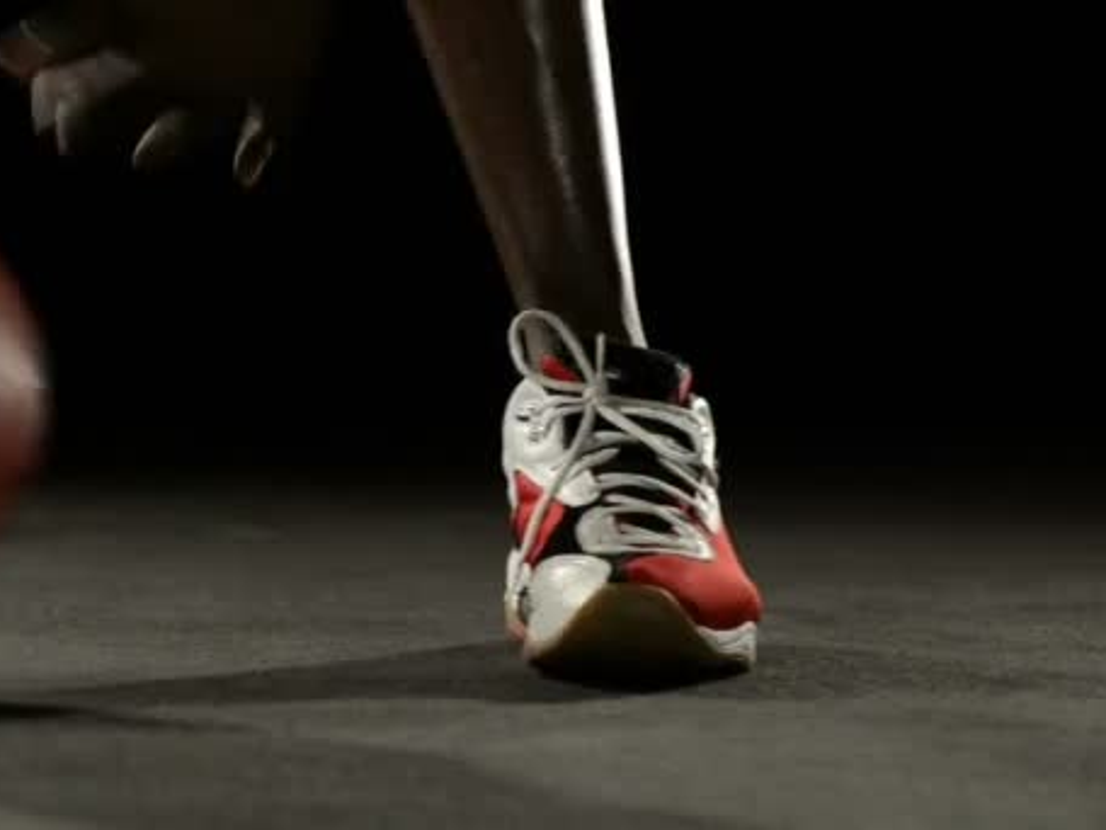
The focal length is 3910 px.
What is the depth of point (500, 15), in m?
1.92
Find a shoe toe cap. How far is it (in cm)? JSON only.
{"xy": [702, 586], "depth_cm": 183.9}
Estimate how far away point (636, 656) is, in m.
1.81
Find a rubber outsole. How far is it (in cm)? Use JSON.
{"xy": [639, 641], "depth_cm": 181.0}
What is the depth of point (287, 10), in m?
1.68
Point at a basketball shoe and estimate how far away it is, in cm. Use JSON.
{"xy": [619, 515], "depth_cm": 188.0}
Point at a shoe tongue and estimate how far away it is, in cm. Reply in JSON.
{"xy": [634, 374], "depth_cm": 190.9}
